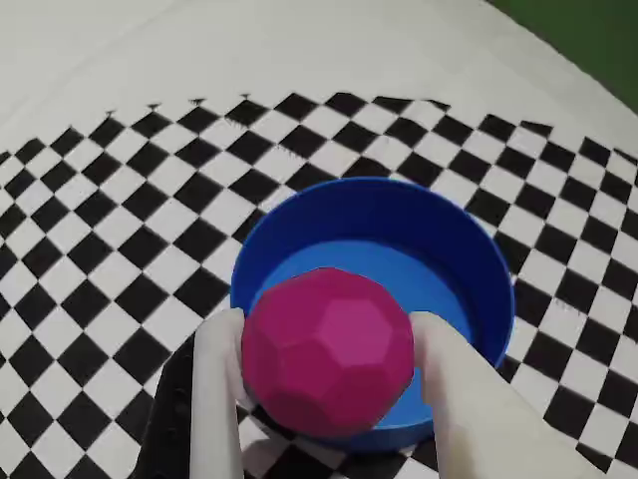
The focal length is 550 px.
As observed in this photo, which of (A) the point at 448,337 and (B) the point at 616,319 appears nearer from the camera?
(A) the point at 448,337

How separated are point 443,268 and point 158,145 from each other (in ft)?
0.543

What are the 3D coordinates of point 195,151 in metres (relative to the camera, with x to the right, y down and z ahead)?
(-0.087, -0.045, 0.279)

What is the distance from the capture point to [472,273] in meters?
0.224

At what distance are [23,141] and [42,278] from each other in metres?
0.115

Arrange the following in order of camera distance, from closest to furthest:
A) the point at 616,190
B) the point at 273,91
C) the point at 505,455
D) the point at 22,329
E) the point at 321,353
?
the point at 505,455 < the point at 321,353 < the point at 22,329 < the point at 616,190 < the point at 273,91

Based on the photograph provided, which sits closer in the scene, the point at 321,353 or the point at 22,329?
the point at 321,353

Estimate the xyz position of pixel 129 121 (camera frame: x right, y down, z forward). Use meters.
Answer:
(-0.135, -0.067, 0.291)

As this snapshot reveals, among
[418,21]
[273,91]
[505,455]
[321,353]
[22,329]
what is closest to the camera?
[505,455]

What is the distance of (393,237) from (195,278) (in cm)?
9.0

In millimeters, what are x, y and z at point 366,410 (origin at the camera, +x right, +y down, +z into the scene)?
(2, 34, 102)

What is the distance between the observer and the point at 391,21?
14.75 inches

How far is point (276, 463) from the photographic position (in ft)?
0.612

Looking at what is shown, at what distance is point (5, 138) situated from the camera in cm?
28.0

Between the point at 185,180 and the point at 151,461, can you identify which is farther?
the point at 185,180

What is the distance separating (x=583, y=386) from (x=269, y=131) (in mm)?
207

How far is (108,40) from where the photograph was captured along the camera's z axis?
34.6cm

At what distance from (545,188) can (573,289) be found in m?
0.065

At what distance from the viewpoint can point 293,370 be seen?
101 millimetres

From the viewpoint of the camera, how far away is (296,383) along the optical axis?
0.328 feet

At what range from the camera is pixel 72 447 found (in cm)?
17.6

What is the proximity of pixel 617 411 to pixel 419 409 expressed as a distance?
0.092m

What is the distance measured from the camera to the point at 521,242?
0.258 meters
